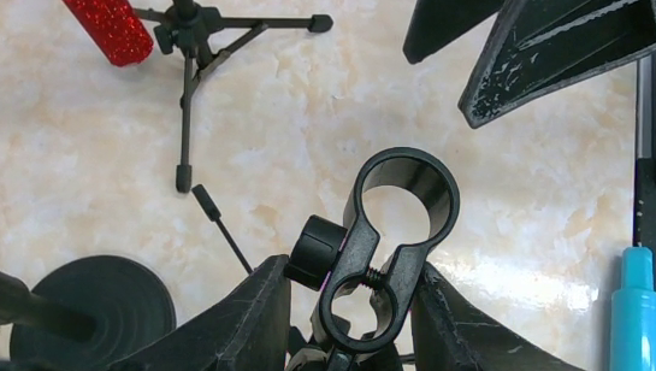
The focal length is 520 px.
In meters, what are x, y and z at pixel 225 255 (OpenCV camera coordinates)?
(-0.076, 0.053, 0.388)

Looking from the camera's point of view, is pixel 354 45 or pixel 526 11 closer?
pixel 526 11

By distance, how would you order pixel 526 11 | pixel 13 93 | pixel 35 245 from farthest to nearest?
pixel 13 93 > pixel 35 245 > pixel 526 11

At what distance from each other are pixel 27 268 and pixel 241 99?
208mm

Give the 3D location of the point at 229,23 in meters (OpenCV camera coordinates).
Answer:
(-0.077, -0.126, 0.414)

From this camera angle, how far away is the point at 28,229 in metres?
0.401

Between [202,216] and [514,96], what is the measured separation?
0.855 feet

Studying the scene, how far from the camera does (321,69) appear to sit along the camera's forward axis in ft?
1.489

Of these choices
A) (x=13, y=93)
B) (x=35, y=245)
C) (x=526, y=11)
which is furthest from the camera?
(x=13, y=93)

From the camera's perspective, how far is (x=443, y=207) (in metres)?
0.139

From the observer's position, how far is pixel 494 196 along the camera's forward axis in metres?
0.400

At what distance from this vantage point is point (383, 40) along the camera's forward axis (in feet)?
1.527

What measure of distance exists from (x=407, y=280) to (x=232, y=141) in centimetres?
32.2

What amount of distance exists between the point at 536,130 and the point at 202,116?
276 millimetres

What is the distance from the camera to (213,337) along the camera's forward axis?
8.9 centimetres

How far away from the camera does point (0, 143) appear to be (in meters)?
0.433

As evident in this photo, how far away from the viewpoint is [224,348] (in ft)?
0.275

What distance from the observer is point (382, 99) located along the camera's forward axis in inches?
17.32

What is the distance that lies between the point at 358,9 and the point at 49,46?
10.89 inches

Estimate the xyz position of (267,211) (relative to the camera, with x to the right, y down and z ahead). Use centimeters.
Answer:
(-4.6, 2.0, 40.1)

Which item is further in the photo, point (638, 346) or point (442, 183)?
point (638, 346)

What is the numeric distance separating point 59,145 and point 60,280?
121mm

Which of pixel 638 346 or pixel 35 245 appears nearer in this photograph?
pixel 638 346
